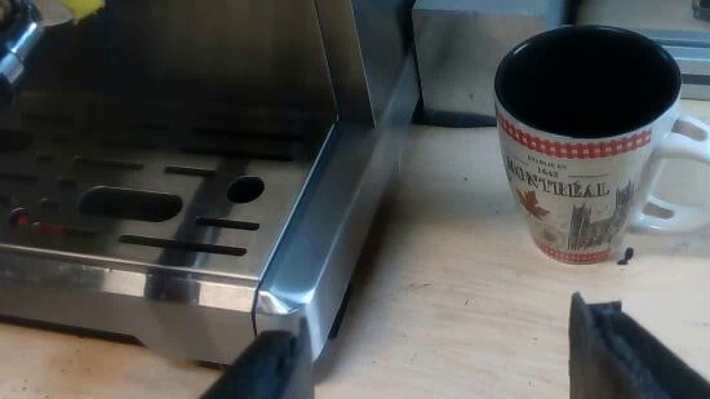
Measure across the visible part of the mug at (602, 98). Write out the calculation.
Real size ≈ 10.7 cm
Opposite edges: (580, 26), (645, 230)
Apparent size = √((645 − 580)² + (230 − 26)²) = 214 px
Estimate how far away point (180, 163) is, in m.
0.418
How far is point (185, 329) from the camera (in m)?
0.369
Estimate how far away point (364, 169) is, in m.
0.406
